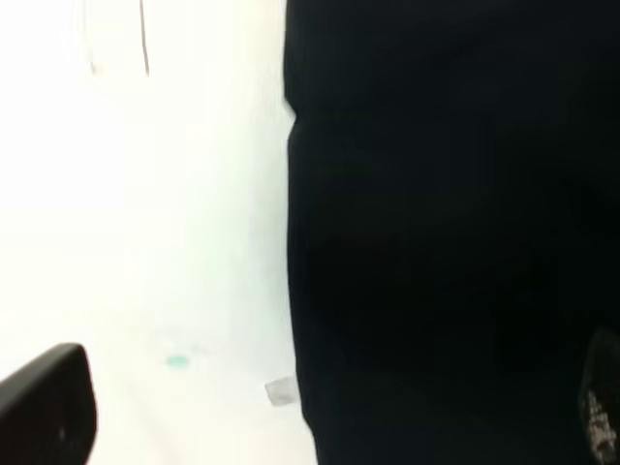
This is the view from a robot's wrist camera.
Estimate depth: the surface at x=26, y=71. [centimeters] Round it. 21 cm.
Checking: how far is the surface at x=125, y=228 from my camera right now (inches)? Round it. 9 in.
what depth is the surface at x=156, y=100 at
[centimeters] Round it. 22 cm.
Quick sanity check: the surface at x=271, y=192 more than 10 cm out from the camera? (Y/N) Y.
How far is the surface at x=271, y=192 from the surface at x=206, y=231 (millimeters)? 30 mm.
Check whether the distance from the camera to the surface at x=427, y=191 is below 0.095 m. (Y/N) N.
